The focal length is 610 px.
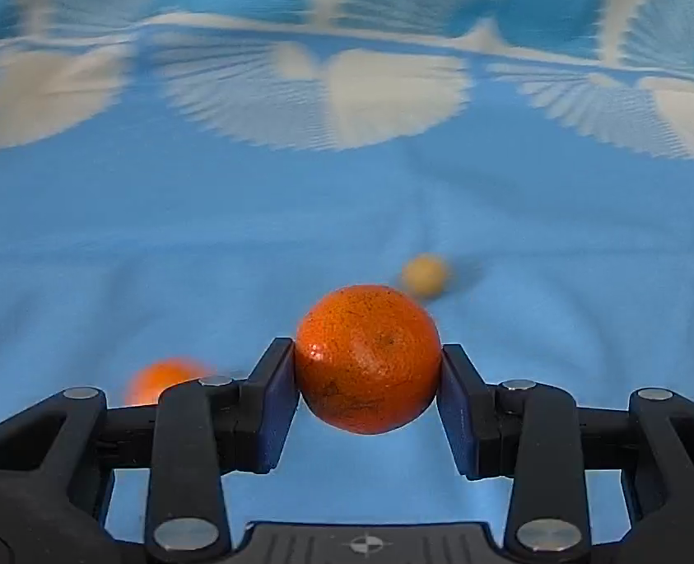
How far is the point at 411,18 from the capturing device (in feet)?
1.613

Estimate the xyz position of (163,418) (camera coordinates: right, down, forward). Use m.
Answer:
(-0.027, 0.020, 0.087)

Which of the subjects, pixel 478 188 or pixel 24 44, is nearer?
pixel 478 188

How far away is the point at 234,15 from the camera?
47.0 centimetres

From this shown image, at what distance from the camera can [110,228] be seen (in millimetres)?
361

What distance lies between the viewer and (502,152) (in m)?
0.430

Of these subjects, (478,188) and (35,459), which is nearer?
(35,459)

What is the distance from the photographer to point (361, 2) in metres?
0.473

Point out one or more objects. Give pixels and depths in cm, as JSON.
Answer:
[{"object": "small yellow fruit", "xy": [424, 275], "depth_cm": 33.0}, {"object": "mandarin", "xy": [366, 356], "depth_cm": 12.4}]

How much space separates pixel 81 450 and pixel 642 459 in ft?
0.257

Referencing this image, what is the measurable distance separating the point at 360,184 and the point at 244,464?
0.317 m

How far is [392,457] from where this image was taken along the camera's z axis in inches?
10.12

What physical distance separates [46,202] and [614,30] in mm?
536

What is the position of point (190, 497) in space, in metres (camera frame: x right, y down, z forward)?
(-0.018, 0.026, 0.068)

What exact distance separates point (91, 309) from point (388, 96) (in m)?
0.292

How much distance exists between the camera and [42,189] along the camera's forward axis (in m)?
0.386

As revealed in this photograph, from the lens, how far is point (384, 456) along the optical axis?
0.257m

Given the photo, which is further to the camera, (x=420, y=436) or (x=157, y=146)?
(x=157, y=146)
